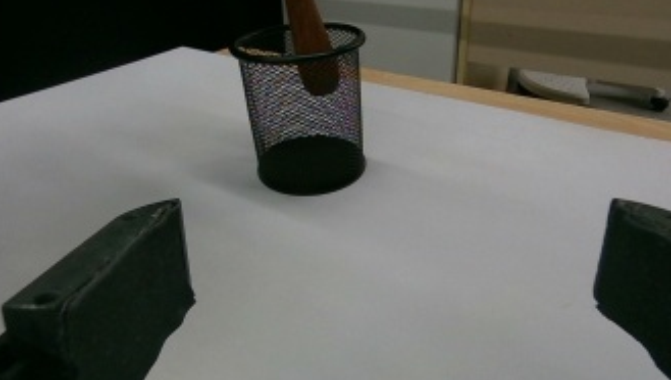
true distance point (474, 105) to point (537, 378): 301 millimeters.
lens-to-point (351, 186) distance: 320 millimeters.
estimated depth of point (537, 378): 184 millimeters.
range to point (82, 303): 63 millimeters.
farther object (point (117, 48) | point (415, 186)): Point (117, 48).
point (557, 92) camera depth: 1793 millimeters.
